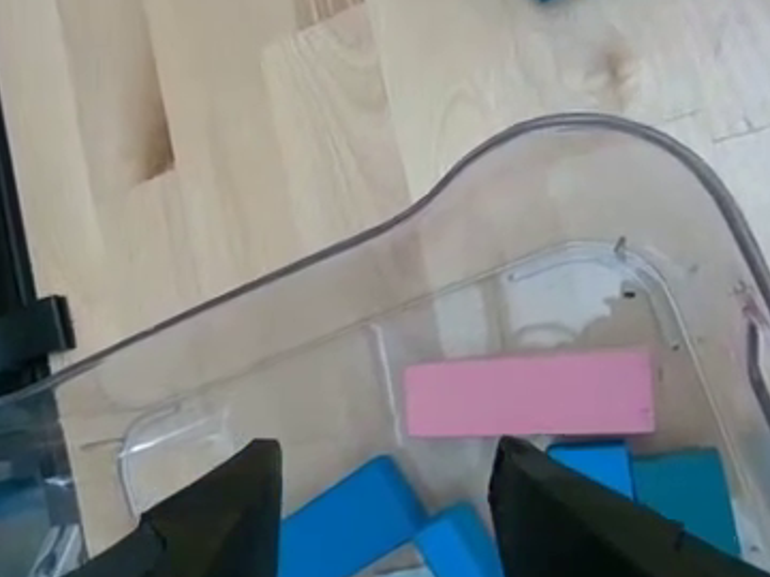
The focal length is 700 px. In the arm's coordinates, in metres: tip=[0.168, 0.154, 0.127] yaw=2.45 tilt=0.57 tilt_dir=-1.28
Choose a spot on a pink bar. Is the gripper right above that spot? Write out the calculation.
Pink bar: at (529, 392)
Where the gripper would land: (549, 385)
Gap right in the image ≈ -0.006 m
Gap up in the image ≈ -0.002 m
Image right, in the arm's axes = (cos(yaw), sin(yaw)) = (cos(2.45), sin(2.45)) = (-0.770, 0.638)
Image up, in the arm's axes = (-sin(yaw), cos(yaw)) = (-0.638, -0.770)
Move = gap right × image right + gap up × image up = -0.006 × (-0.770, 0.638) + (-0.002) × (-0.638, -0.770) = (0.006, -0.002) m
New position = tip + move = (0.168, 0.154) + (0.006, -0.002) = (0.174, 0.152) m
Length of the move = √(0.006² + (-0.002)²) = 0.006 m
Lined up (within 0.02 m)? 0.006 < 0.02, so yes
